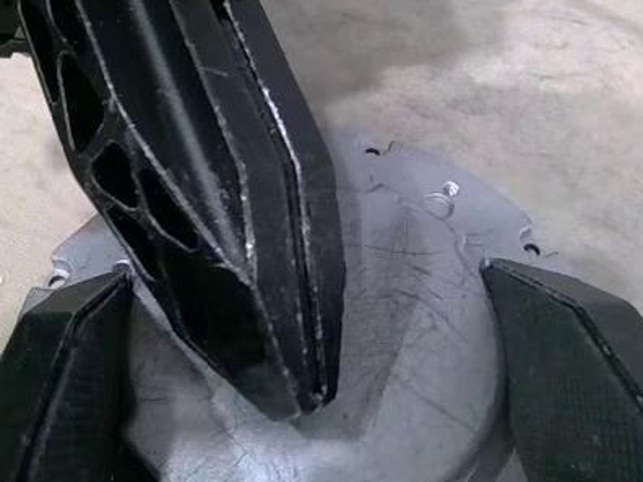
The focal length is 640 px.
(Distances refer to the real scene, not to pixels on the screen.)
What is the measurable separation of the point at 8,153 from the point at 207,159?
0.291 ft

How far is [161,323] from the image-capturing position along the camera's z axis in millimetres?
95

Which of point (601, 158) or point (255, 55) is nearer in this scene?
point (255, 55)

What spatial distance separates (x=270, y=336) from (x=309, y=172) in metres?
0.023

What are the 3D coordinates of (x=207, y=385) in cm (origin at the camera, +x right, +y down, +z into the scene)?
(-1.6, 2.1, 9.0)

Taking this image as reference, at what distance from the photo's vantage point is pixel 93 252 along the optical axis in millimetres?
103

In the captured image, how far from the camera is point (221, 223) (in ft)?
0.253

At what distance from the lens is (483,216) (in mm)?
111

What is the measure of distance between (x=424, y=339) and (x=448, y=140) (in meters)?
0.076

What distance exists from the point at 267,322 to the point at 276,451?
0.020 m

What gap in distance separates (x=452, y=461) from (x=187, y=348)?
0.131ft

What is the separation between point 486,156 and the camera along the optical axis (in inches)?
6.23

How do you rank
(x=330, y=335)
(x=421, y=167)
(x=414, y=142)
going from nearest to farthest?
1. (x=330, y=335)
2. (x=421, y=167)
3. (x=414, y=142)

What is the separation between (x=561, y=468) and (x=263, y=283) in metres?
0.042

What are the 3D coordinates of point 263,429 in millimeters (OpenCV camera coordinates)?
(-8, 26, 87)

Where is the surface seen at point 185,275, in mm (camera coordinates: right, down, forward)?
(-18, 4, 82)

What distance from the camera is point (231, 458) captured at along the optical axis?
85mm

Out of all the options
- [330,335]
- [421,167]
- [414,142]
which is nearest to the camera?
[330,335]

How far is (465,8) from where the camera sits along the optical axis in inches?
7.35

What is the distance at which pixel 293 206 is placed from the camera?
8.4cm

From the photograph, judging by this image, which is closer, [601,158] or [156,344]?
[156,344]

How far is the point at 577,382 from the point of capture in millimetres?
78
